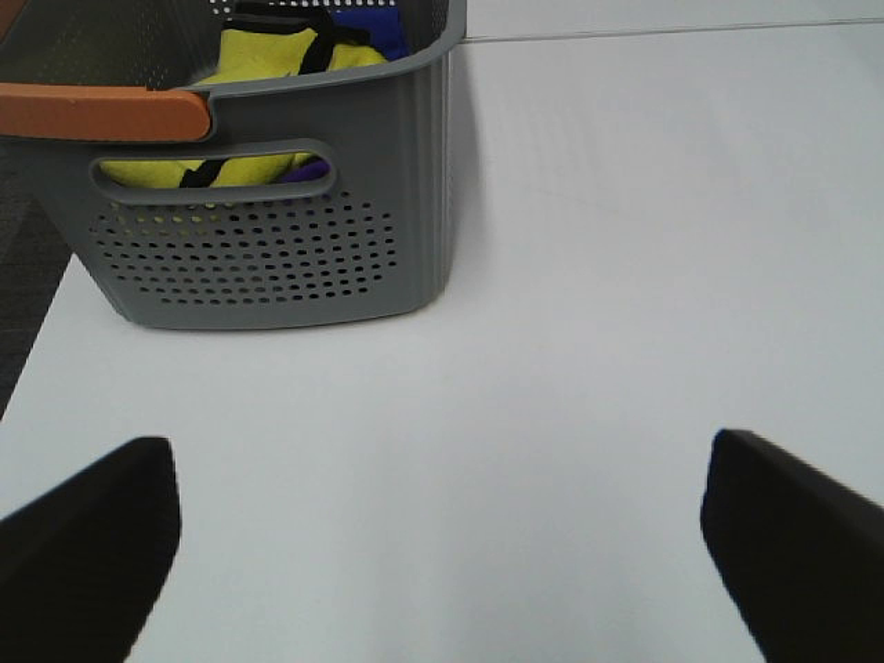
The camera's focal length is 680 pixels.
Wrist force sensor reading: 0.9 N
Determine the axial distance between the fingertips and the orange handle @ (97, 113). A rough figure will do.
0.19 m
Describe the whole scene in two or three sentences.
A grey plastic basket with small holes and an orange handle sits on a plain white surface, holding yellow, black and blue cloth-like items. The rest of the surface is empty. Two dark gripper fingers show at the lower left and lower right corners.
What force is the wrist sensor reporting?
The wrist sensor is reporting a force of 0.9 N.
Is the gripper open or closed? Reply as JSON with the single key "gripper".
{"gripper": "open"}
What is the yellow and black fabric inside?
The yellow and black fabric is inside a grey plastic basket.
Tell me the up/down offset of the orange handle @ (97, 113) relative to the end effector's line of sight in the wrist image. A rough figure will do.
up: 0.04 m
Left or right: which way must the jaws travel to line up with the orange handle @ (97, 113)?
left
